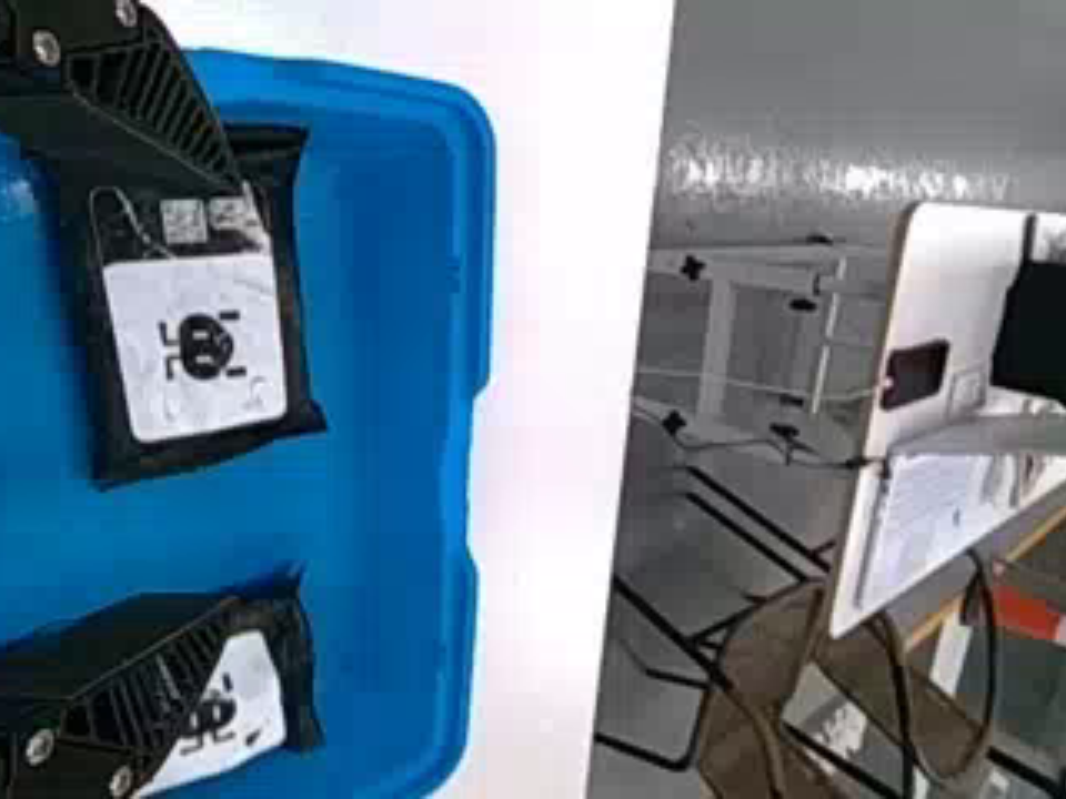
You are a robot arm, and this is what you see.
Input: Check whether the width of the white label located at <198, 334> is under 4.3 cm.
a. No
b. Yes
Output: a. No
